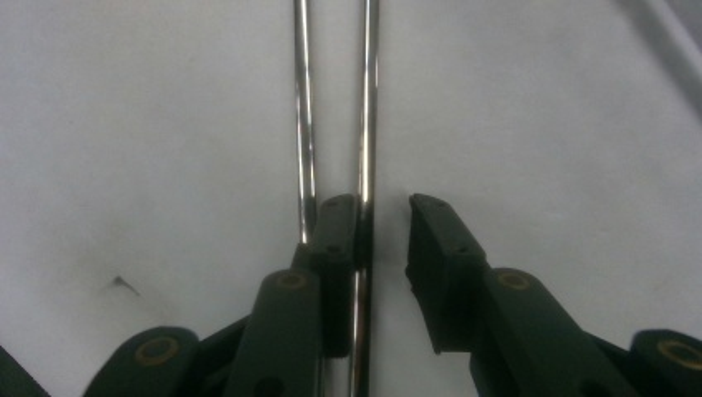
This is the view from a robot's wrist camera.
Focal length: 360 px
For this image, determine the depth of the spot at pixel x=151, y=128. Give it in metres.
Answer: 0.111 m
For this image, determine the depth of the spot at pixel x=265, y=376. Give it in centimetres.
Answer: 4.8 cm
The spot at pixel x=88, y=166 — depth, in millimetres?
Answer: 112 mm
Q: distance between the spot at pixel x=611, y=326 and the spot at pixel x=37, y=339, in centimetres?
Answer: 19.1 cm
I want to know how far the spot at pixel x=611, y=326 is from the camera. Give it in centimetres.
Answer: 11.9 cm
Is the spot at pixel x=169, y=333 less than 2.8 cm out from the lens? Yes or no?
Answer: no
